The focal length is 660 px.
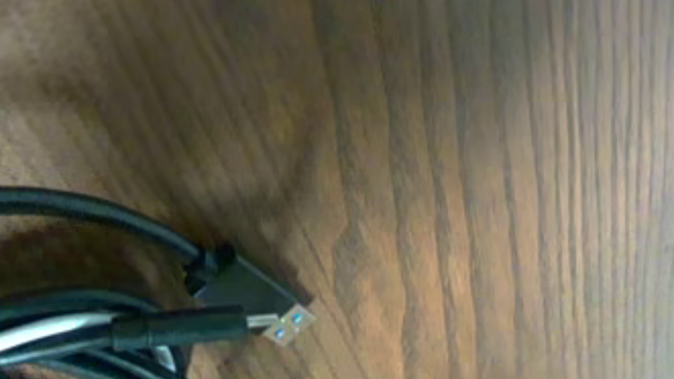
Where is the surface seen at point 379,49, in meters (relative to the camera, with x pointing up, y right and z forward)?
(0.033, 0.009, 0.159)

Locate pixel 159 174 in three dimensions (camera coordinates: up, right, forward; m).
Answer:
(0.003, -0.038, 0.139)

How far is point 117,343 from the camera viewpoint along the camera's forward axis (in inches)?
4.89

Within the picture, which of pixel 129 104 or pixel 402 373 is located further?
pixel 402 373

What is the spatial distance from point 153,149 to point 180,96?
0.49 inches

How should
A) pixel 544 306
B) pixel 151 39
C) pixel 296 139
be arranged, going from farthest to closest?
pixel 544 306
pixel 296 139
pixel 151 39

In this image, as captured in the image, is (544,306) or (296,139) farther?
(544,306)

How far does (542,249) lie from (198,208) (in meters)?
0.132

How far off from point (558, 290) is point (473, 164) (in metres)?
0.082

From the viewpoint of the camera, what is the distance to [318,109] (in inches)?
6.14

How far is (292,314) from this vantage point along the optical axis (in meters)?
0.175

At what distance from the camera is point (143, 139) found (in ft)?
0.439

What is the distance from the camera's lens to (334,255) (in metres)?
0.179

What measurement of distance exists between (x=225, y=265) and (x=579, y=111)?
0.122 meters

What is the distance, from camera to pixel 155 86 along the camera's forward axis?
5.16 inches

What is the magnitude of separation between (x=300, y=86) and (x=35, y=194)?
0.063m

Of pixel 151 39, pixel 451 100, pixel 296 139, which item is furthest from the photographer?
pixel 451 100

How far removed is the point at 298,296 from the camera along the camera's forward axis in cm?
17.7

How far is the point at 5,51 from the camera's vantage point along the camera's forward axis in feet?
0.366

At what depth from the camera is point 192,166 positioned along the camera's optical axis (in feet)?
0.469

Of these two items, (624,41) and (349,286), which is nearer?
(349,286)

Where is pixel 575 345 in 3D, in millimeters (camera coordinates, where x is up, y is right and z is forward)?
(-62, 93, 275)

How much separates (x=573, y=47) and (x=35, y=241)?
0.153 meters
